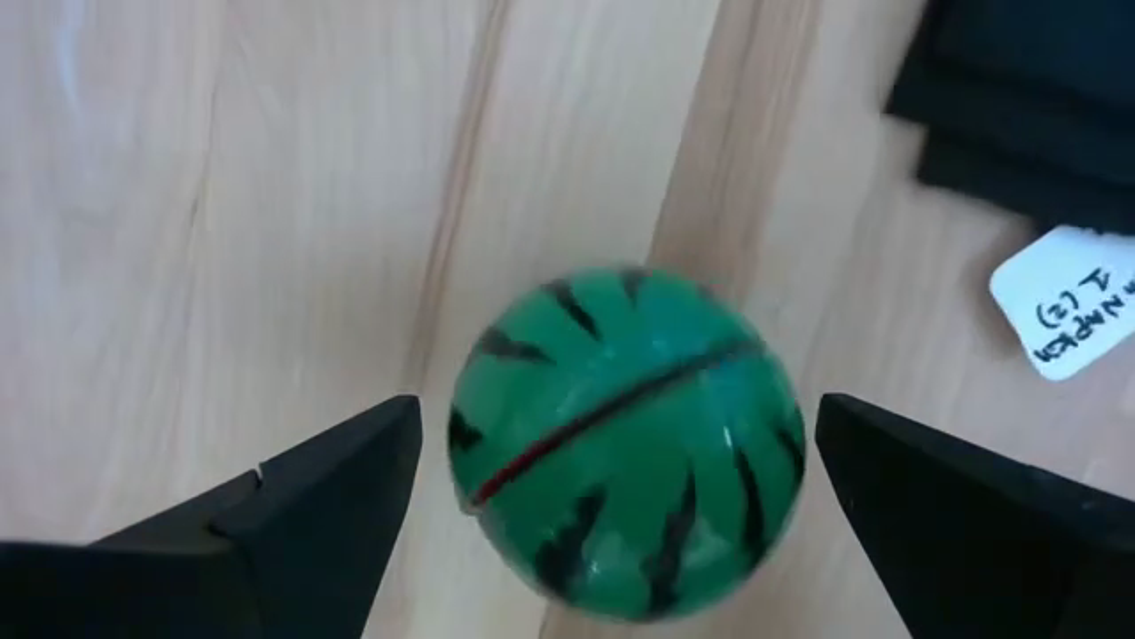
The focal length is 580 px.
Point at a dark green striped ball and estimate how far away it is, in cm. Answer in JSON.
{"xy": [625, 480], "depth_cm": 8.0}
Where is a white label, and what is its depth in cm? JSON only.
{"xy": [1070, 304], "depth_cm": 14.1}
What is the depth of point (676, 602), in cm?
8.4
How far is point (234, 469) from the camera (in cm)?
12.9
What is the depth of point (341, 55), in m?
0.111
